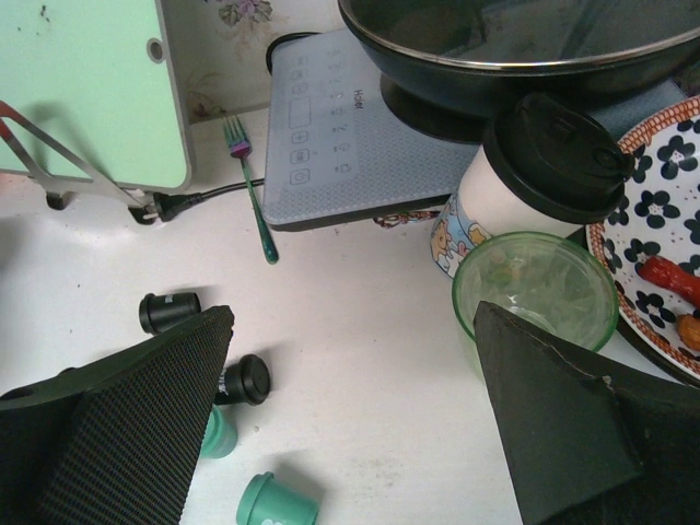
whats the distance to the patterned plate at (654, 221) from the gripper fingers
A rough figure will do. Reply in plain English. The gap between the jaw tips and the patterned plate at (654, 221) is about 26 centimetres.
